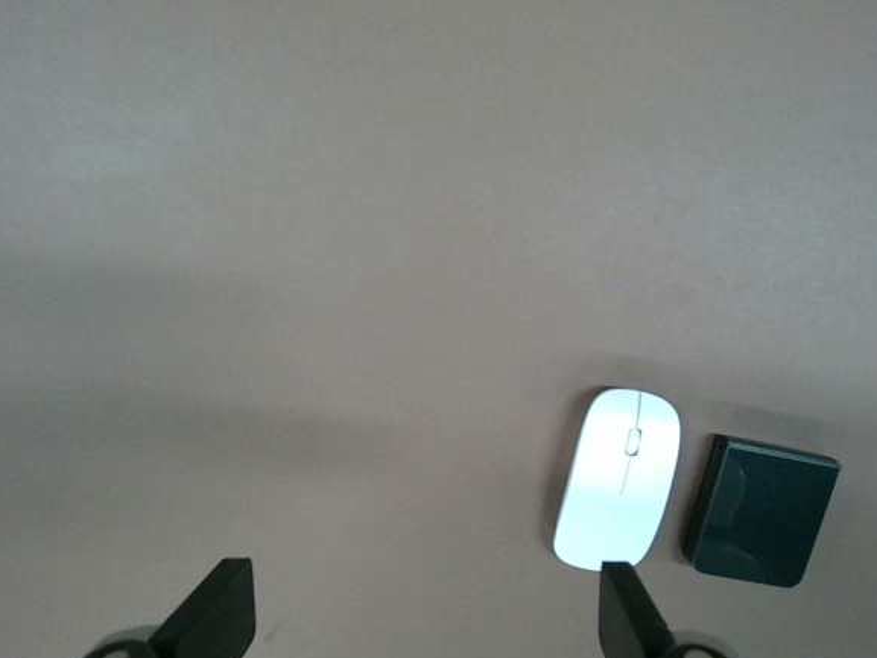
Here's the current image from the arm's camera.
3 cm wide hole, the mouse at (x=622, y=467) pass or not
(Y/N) N
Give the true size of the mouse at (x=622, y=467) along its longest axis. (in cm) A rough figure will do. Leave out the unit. 11
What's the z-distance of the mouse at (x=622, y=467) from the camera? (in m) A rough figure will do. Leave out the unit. 0.33
